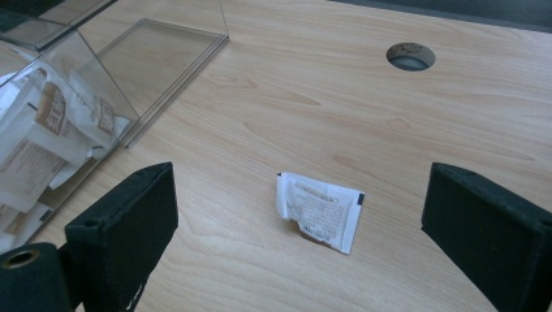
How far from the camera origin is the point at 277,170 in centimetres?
23.7

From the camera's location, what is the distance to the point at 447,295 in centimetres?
17.4

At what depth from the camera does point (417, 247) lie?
0.628ft

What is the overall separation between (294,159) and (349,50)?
0.160 metres

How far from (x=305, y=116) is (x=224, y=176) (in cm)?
9.5

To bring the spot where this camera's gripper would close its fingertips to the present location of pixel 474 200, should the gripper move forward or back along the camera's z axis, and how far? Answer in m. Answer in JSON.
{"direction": "back", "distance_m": 0.040}

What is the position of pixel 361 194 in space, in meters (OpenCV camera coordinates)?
(0.066, 0.029, 0.216)

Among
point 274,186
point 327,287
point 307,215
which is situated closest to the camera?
point 327,287

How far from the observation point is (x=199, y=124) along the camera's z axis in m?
0.277

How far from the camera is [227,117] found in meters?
0.278

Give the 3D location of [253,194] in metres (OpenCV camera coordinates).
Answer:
(-0.017, 0.030, 0.227)

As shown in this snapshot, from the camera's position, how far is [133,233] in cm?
6.8

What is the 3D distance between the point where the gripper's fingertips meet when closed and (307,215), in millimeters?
99

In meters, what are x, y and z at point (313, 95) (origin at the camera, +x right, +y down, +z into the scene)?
(0.038, -0.061, 0.283)

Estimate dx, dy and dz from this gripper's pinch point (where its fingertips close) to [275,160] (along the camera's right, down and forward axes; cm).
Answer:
(-0.9, -0.5, 13.1)

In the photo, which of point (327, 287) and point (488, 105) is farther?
point (488, 105)

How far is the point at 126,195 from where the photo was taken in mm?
71

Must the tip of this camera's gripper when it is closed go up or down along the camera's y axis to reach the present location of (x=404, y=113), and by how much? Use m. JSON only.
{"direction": "up", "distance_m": 0.048}

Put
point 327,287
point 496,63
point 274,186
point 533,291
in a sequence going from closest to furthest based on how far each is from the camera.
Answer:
point 533,291
point 327,287
point 274,186
point 496,63

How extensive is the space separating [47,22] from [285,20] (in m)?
0.255

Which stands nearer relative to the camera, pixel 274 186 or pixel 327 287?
pixel 327 287

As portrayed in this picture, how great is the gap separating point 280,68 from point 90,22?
25.9 centimetres

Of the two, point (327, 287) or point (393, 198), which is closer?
point (327, 287)

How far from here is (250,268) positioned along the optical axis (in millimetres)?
195

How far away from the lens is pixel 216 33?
1.174 ft

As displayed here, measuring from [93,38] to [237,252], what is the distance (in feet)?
1.132

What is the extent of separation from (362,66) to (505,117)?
0.136m
